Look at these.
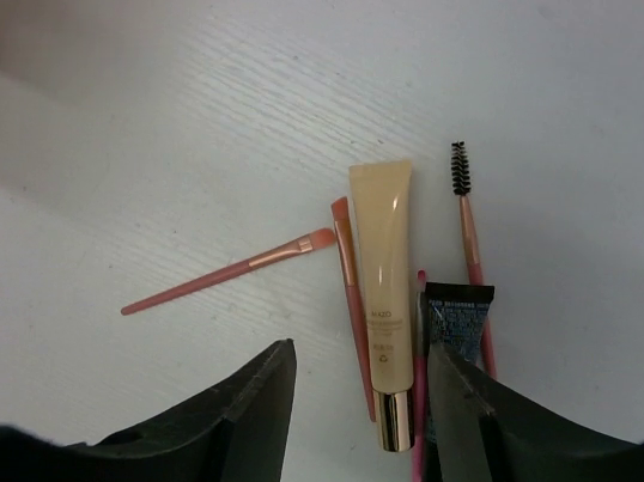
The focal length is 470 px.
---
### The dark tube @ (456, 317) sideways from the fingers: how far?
1.6 inches to the right.

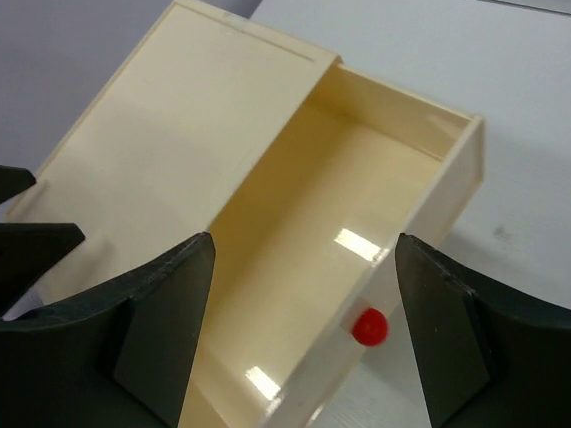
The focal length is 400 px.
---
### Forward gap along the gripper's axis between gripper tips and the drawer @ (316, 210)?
3.4 inches.

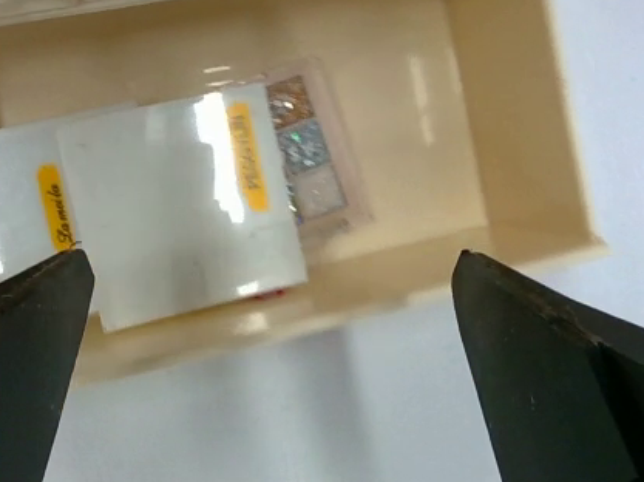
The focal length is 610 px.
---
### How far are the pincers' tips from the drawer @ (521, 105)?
5.4 inches.

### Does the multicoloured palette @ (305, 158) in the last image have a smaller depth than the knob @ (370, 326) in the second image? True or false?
False.

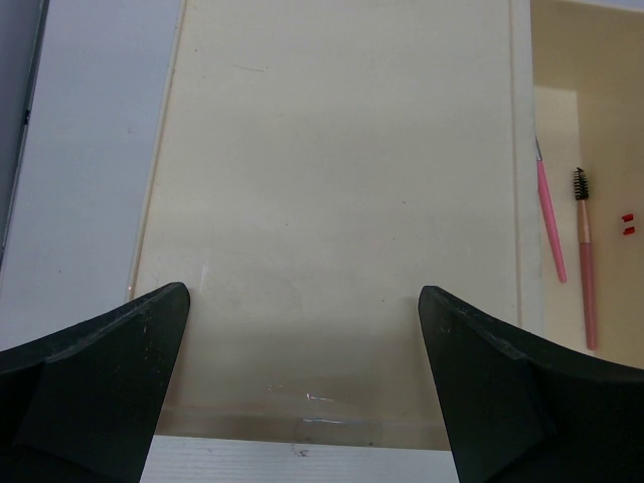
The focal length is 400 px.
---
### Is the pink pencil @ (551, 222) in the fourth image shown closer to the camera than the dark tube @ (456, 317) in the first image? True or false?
False.

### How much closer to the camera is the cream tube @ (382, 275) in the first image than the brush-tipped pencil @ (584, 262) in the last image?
2.1 inches.

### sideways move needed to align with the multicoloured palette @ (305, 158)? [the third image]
0.6 inches to the right.

